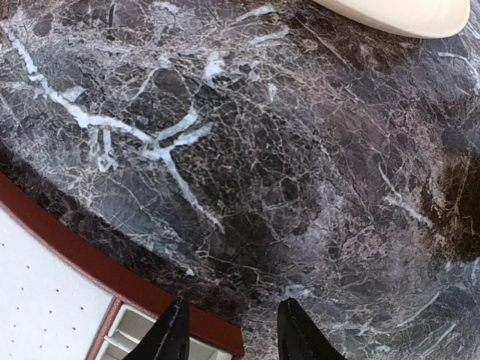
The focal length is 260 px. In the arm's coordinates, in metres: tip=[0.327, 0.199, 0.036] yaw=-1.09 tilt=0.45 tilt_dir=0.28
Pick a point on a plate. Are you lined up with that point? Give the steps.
Plate: at (427, 19)
Where the gripper would land: (229, 286)
Gap right in the picture: about 0.123 m
Gap up in the picture: about 0.151 m
Picture right, in the arm's axes = (cos(yaw), sin(yaw)) = (cos(-1.09), sin(-1.09)) = (0.462, -0.887)
Picture up, in the arm's axes = (-sin(yaw), cos(yaw)) = (0.887, 0.462)
Move = gap right * picture right + gap up * picture up = 0.123 * (0.462, -0.887) + 0.151 * (0.887, 0.462) = (0.191, -0.039) m
Target = tip + move = (0.327, 0.199) + (0.191, -0.039) = (0.518, 0.160) m
Length of the move = sqrt(0.191^2 + (-0.039)^2) = 0.195 m
Lined up (within 0.02 m)? 0.195 >= 0.02, so no
